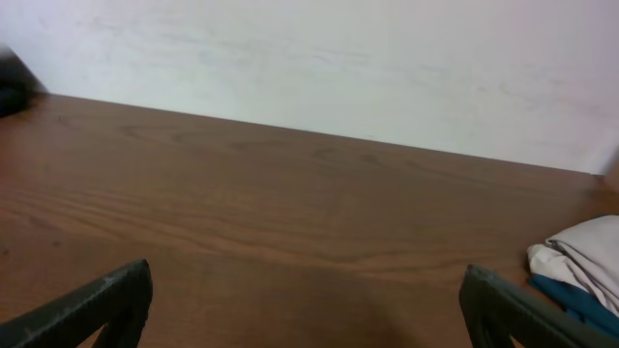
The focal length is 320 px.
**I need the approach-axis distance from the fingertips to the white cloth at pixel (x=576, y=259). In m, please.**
Roughly 0.182 m

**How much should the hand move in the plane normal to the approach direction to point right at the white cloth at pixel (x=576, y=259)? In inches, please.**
10.8 in right; 5.6 in down

